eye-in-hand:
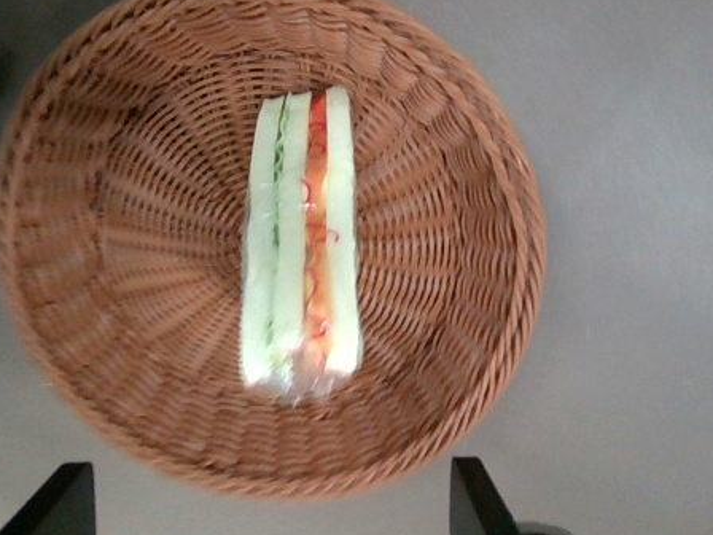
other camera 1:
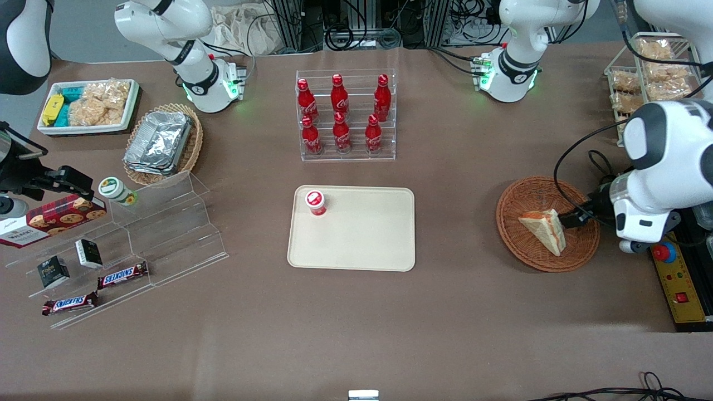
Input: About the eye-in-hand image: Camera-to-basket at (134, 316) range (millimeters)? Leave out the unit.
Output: 365
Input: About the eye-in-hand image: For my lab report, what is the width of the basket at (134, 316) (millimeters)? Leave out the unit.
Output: 296
